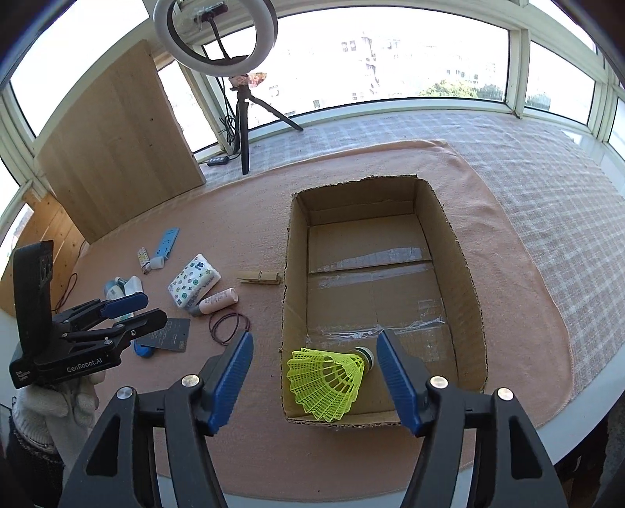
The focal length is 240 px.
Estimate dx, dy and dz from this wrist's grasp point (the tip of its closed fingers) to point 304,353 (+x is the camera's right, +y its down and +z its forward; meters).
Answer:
(-0.008, 0.028, 0.054)

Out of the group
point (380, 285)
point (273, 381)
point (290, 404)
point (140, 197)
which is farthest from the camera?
point (140, 197)

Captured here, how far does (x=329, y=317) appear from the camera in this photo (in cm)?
26.3

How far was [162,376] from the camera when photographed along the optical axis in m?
0.270

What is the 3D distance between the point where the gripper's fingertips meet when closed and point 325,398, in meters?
0.088

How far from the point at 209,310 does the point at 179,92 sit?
0.552 meters

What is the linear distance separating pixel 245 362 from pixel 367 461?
0.183m

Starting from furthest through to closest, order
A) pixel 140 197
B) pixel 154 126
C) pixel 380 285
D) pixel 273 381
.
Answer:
1. pixel 140 197
2. pixel 154 126
3. pixel 380 285
4. pixel 273 381

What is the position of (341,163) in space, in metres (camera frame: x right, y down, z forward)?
(0.052, -0.199, 0.412)

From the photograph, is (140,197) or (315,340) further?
(140,197)

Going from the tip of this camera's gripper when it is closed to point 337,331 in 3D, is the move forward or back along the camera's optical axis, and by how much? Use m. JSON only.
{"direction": "forward", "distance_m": 0.123}

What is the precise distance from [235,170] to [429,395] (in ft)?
1.818

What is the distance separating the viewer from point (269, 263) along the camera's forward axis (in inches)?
12.88

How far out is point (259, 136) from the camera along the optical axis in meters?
0.548

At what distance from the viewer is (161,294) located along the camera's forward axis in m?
0.351

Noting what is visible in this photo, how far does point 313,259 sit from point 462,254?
0.177m

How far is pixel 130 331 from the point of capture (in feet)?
0.505

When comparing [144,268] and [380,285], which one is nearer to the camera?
[380,285]

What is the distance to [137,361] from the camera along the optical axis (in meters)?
0.291

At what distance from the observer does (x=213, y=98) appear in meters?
0.425

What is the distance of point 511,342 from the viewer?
7.69 inches

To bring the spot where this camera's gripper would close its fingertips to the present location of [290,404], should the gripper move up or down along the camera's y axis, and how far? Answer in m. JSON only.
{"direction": "down", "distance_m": 0.071}

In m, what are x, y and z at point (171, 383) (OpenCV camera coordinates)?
(-0.195, 0.153, 0.263)

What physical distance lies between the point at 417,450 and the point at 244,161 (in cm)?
55.7

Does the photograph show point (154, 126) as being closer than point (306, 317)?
No

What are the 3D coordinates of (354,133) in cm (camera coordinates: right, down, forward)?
(9.1, -30.9, 47.4)

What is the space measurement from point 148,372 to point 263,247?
266mm
